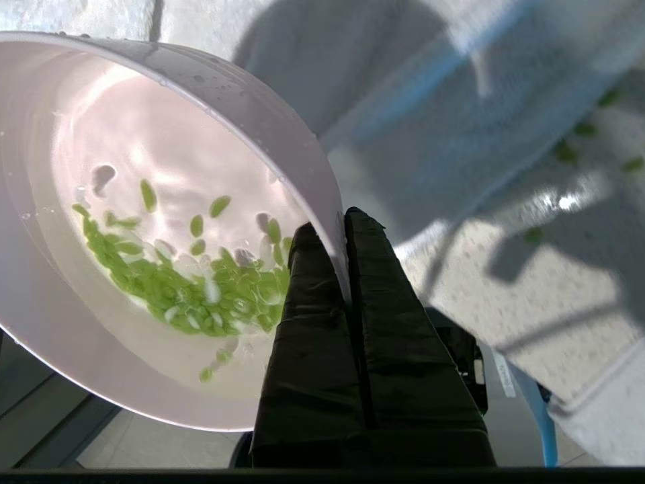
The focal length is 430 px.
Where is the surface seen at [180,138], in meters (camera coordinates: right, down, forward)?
(-0.043, -0.031, 0.128)

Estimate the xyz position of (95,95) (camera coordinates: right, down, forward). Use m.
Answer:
(-0.069, -0.044, 0.128)

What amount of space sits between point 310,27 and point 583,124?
0.393 ft

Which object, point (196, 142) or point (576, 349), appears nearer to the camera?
point (196, 142)

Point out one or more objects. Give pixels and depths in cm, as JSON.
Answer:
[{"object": "pale pink bowl", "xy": [99, 222], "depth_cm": 14.8}]

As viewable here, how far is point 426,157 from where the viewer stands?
19.6 cm

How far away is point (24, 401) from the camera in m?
0.717

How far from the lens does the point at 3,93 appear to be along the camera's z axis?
11.6 cm

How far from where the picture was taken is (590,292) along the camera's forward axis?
0.201 meters

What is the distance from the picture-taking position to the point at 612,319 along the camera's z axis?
0.664 ft

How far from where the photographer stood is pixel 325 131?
8.00 inches

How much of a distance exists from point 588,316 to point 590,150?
0.261 feet

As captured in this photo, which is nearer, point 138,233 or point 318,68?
point 138,233

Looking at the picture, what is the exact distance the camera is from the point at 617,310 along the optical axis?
20.0cm

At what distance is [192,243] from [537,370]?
19.0 cm

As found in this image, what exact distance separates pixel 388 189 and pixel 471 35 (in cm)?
7.2

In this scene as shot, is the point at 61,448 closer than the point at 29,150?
No

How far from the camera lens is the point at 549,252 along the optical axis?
199 mm
